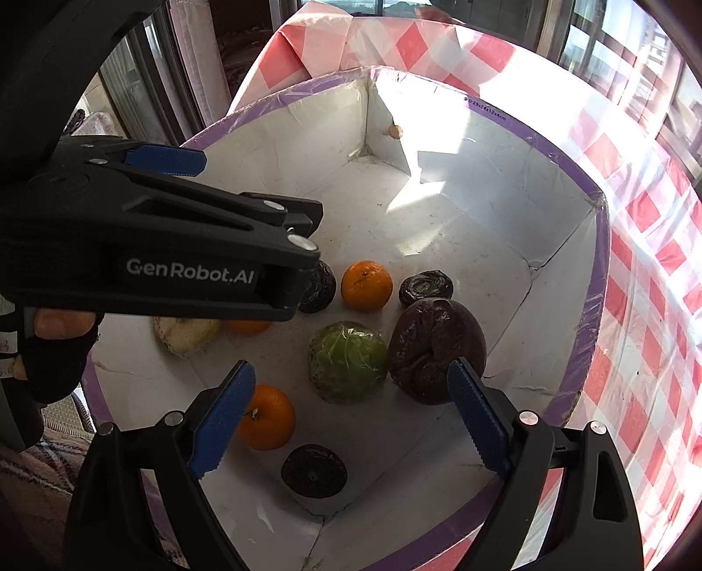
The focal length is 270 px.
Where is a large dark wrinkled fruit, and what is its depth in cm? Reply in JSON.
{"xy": [434, 347], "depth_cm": 14.0}
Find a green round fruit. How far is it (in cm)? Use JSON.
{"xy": [346, 363], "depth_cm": 16.5}
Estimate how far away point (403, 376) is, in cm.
14.6
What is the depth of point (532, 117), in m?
0.268
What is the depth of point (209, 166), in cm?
17.6
